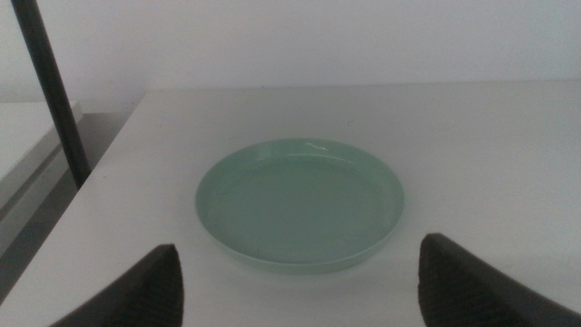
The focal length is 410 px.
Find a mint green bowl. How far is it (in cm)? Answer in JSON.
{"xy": [300, 200], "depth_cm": 38.8}
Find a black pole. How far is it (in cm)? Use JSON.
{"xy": [50, 91], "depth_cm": 39.0}
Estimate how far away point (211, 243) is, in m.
0.34
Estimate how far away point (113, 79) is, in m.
0.63
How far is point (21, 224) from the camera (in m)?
0.46
